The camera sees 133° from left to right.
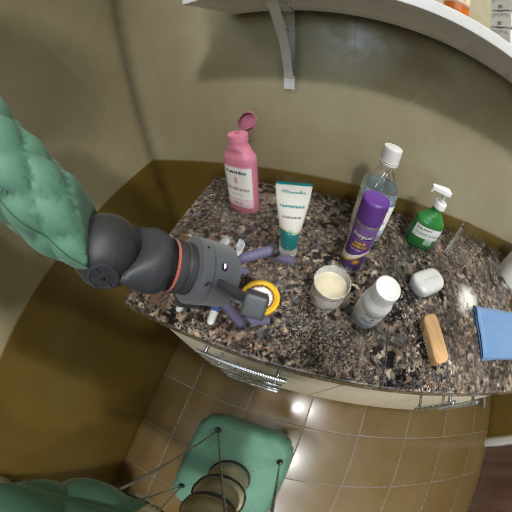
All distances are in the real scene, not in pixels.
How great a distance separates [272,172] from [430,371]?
1.943ft

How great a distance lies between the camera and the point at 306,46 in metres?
0.291

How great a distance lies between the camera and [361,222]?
0.317 meters

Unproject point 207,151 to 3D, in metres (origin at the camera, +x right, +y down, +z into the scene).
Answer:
(-0.141, -0.303, 0.582)

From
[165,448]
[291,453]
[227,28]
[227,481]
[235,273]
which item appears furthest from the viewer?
[165,448]

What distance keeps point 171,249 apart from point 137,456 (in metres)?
1.320

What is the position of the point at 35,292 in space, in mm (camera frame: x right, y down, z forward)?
(-547, 91, 347)

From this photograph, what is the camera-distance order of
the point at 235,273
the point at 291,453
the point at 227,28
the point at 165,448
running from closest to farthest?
the point at 235,273
the point at 227,28
the point at 291,453
the point at 165,448

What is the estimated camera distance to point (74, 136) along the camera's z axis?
35.7 centimetres

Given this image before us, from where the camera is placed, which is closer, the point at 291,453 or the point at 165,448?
the point at 291,453

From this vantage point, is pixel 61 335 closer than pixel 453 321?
No

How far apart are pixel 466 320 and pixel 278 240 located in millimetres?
471

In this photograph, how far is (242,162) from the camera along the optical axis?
1.355ft

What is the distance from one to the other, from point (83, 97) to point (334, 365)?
793mm

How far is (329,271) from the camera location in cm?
37.2

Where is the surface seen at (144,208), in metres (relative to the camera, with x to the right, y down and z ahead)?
(-0.394, -0.168, 0.700)

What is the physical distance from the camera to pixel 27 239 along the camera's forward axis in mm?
109

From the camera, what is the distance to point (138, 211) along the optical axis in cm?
67.5

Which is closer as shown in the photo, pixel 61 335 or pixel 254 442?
pixel 61 335

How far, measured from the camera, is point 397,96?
30.2cm

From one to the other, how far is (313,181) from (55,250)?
1.846 ft

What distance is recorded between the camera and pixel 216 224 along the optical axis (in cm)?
50.7

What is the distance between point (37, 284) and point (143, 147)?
1.721ft
